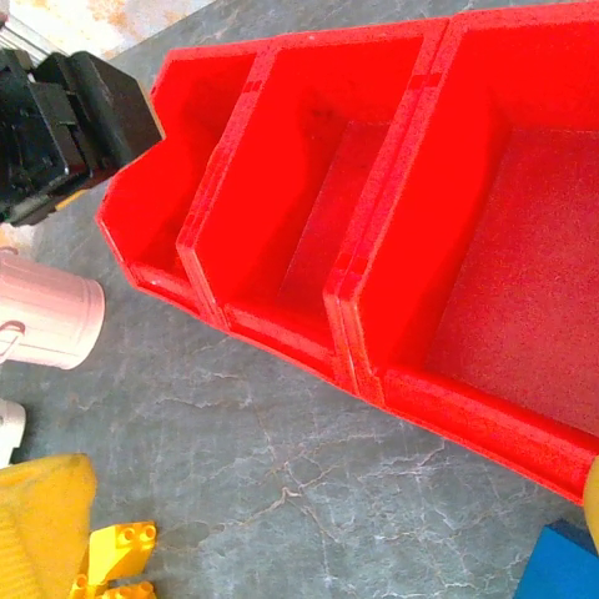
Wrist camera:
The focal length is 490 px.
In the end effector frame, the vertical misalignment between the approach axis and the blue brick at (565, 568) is 9.4 centimetres down.
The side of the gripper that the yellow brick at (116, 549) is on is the left.
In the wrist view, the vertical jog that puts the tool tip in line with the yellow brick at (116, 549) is 21.7 centimetres down.
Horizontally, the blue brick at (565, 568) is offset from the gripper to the right.
